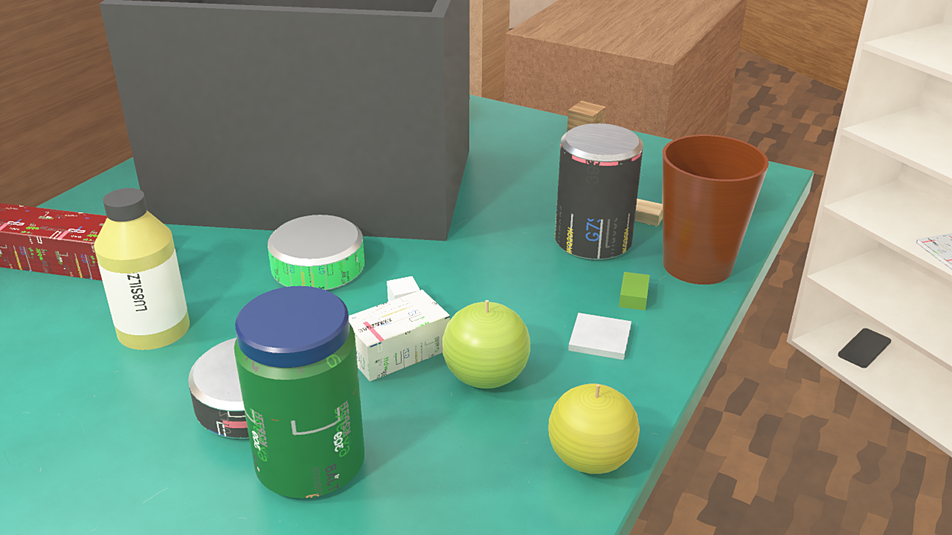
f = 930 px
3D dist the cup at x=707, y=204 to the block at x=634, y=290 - 4 inches.
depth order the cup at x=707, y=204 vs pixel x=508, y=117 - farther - Pixel x=508, y=117.
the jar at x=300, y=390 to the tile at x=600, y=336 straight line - 11 inches.
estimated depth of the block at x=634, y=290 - 32 inches.
